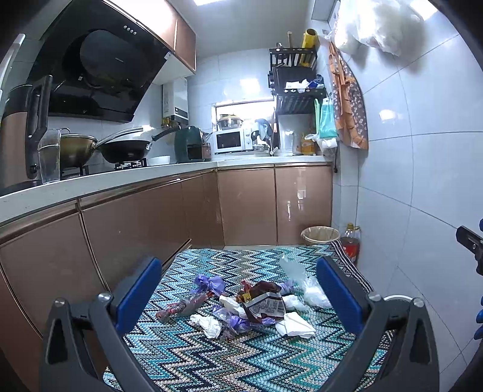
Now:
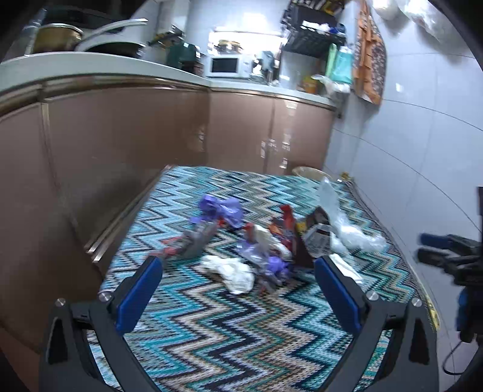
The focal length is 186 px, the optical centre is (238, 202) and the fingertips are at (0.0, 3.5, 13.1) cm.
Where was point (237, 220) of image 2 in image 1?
[222, 291]
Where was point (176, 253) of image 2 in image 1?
[175, 312]
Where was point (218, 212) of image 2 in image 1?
[208, 286]
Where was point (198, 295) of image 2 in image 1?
[186, 337]
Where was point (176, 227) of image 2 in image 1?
[179, 296]
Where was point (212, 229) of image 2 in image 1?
[201, 298]
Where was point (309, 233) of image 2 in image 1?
[255, 301]
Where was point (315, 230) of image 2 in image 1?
[264, 297]
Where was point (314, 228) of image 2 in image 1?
[260, 297]
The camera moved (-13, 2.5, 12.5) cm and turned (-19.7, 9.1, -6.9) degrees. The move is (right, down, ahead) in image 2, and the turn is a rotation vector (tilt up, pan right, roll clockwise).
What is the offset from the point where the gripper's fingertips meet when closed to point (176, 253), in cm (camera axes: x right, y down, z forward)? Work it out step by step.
Match in image 1: (175, 312)
Lens distortion: too large to triangulate
Estimated depth ≈ 24.3 cm
Right of the camera ≈ -8.7 cm
Down from the camera ≈ 7.1 cm
From the fingertips = (right, down, depth) - fingertips = (-8.7, 7.1, 24.3) - (0.0, 3.5, 13.1) = (-8.7, 3.6, 11.2) cm
Between the fingers? no
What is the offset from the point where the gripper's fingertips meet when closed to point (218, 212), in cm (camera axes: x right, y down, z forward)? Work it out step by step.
Match in image 1: (208, 286)
Lens distortion: too large to triangulate
Estimated depth ≈ 34.0 cm
Right of the camera ≈ -3.8 cm
Down from the camera ≈ 1.7 cm
From the fingertips = (right, down, depth) - fingertips = (-3.8, 1.7, 34.0) - (0.0, 3.5, 13.1) = (-3.8, -1.8, 20.9) cm
Between the fingers? no
